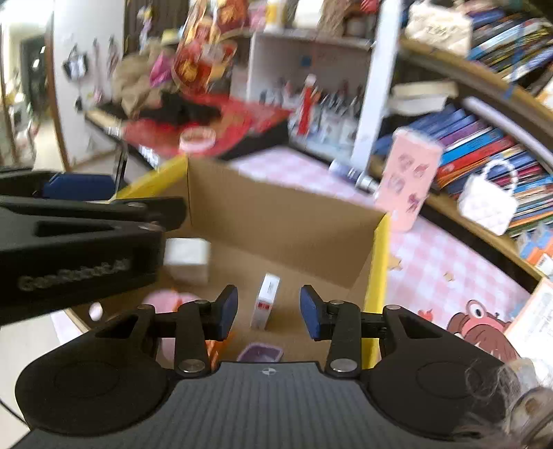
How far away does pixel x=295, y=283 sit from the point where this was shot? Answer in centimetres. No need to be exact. 30 centimetres
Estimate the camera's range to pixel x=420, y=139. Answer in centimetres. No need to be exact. 33 centimetres
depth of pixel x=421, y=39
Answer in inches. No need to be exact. 12 inches
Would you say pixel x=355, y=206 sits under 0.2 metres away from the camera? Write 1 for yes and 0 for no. 0
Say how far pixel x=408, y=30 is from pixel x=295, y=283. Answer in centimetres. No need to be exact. 49 centimetres
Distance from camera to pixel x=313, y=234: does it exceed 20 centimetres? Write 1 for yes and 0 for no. 1
